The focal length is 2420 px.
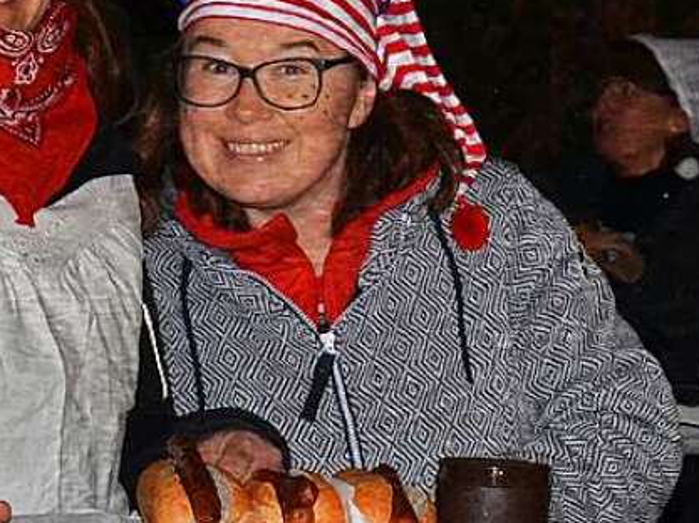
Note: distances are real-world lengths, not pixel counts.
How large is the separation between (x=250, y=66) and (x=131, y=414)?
18.3 inches

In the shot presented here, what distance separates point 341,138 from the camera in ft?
10.2

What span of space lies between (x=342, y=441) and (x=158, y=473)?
0.31 meters

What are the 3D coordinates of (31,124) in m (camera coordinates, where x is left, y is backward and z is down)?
(0.39, -2.96, -0.17)

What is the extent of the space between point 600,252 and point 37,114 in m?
3.83

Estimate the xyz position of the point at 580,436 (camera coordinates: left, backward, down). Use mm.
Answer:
(-291, -3028, 220)

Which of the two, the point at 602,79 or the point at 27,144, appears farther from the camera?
the point at 602,79

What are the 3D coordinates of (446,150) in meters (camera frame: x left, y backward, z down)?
(-0.13, -3.18, -0.15)

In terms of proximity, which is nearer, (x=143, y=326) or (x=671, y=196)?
(x=143, y=326)

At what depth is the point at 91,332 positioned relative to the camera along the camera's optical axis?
2.90 meters

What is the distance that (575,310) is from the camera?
10.1 feet

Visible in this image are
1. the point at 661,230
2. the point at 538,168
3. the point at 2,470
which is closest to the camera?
the point at 2,470

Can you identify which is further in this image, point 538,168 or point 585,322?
point 538,168

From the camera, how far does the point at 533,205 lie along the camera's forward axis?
10.4 feet

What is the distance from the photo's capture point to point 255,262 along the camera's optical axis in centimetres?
310

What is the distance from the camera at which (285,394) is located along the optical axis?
306 centimetres

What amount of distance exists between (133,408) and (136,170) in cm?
32

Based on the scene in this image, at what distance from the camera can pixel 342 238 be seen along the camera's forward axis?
3.11m

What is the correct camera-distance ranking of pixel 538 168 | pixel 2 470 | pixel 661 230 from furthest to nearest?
pixel 538 168
pixel 661 230
pixel 2 470

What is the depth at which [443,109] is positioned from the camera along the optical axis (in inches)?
127

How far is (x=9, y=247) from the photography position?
2.84 metres

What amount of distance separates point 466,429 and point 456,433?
0.01 m

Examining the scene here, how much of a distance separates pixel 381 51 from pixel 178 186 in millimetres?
325
